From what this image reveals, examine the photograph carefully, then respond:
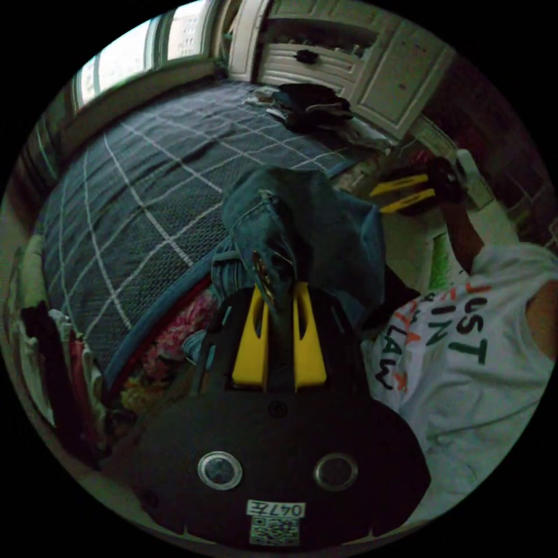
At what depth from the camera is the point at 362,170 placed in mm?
600

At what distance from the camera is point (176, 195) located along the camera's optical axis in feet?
1.126

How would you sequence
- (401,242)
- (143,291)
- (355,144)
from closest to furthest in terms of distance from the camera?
(143,291), (355,144), (401,242)

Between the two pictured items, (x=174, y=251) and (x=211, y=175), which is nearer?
(x=174, y=251)

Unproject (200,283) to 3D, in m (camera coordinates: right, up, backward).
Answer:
(-0.160, 0.000, -0.297)

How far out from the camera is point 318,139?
0.600m

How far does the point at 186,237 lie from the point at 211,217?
0.244ft

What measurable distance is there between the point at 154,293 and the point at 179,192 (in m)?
0.278

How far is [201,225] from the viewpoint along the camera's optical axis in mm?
331

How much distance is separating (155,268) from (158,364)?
191mm

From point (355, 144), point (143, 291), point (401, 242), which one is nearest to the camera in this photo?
point (143, 291)

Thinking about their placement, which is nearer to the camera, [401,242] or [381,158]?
[381,158]

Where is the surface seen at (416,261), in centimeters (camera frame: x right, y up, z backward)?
(122.7, 20.1, -120.5)

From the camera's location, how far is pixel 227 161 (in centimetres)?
42.7

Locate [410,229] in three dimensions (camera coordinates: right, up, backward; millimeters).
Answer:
(1319, 557, -1345)

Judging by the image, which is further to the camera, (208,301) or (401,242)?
(401,242)

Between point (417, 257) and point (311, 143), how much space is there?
1361mm

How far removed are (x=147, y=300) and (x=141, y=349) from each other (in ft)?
0.320

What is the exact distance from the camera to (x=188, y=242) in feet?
1.025

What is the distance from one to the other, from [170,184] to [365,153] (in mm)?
952

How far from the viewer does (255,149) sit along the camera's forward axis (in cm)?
48.2

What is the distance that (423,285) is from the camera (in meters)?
1.055

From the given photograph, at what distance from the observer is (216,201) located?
362 millimetres
